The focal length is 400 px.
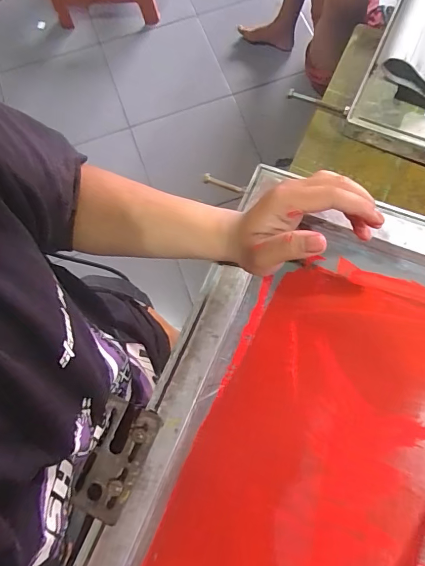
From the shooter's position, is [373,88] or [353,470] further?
[373,88]

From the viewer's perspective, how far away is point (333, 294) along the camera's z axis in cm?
35.9

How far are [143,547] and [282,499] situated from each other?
0.372 feet

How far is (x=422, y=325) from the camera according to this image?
13.38 inches

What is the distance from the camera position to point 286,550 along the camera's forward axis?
0.319m

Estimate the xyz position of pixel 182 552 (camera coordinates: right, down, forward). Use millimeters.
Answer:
(-21, 207, 335)

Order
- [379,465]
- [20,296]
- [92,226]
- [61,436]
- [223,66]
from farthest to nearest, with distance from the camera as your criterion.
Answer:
[223,66] → [92,226] → [379,465] → [61,436] → [20,296]

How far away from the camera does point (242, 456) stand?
34.4cm

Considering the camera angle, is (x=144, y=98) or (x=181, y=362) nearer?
(x=181, y=362)

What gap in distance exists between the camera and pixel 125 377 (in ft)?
1.167

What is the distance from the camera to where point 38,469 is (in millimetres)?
255

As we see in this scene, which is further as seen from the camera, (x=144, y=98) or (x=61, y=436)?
(x=144, y=98)

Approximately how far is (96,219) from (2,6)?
5.841ft

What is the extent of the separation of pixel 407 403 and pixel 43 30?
186.6 cm

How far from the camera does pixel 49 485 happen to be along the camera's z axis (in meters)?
0.284

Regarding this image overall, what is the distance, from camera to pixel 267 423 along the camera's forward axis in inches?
13.63

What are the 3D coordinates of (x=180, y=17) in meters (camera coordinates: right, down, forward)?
(-0.127, -1.085, 1.573)

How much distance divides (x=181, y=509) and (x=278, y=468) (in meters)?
0.084

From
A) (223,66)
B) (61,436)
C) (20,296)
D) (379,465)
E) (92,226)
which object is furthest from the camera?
(223,66)

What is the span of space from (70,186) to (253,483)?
0.287m

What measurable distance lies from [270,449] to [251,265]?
0.158 m

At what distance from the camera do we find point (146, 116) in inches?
61.34

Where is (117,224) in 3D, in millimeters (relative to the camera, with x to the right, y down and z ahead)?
(-82, -53, 358)
